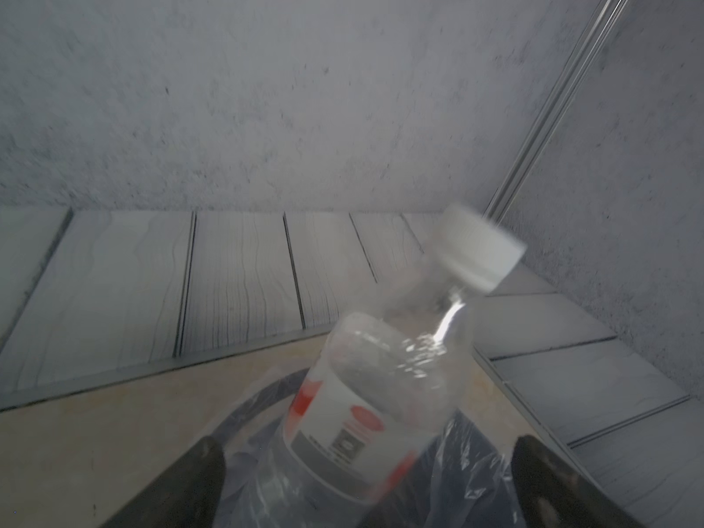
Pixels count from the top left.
Query: What's farther from the viewpoint: pixel column 7, row 262 or pixel column 658, row 318? Format: JSON
Result: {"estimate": "pixel column 658, row 318"}
Query: So how far away from us is pixel column 647, row 84 in this picture? Give it in m. Format: JSON
Result: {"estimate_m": 0.564}
Query: Need the farther of pixel column 22, row 313 and pixel column 86, row 422 from the camera. Format: JSON
Result: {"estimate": "pixel column 22, row 313"}
Query: What is the depth value of pixel column 43, row 119? Give it in m. Format: JSON
Result: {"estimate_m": 0.377}
